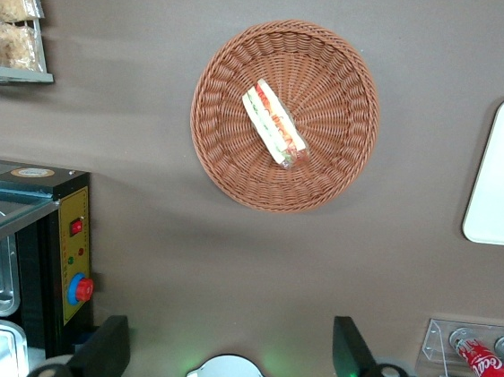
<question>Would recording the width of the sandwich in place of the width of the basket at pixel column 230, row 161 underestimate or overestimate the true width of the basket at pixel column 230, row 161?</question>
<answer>Underestimate.</answer>
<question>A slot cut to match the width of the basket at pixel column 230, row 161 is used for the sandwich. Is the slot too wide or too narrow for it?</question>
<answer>Too wide.</answer>
